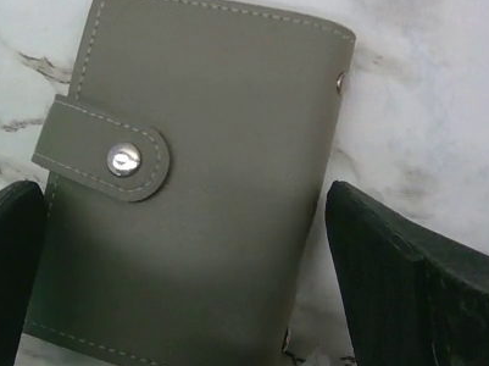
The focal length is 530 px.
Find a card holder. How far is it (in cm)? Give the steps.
Location: (193, 195)
Edges: (35, 150), (314, 216)
Span in pixels = sqrt((314 - 35)**2 + (216 - 150)**2) = 287 px
True span ~ 8.0 cm
Distance from the camera = focal length * true span / span in pixels = 530 * 8.0 / 287 = 14.8 cm
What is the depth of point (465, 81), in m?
0.165
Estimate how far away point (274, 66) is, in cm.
15.0
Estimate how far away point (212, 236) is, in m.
0.142
